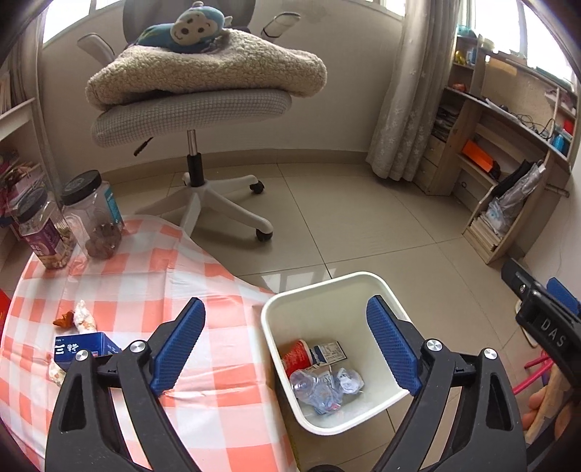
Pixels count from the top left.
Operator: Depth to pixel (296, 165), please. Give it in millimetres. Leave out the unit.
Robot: 1256
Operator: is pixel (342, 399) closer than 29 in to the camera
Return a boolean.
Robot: True
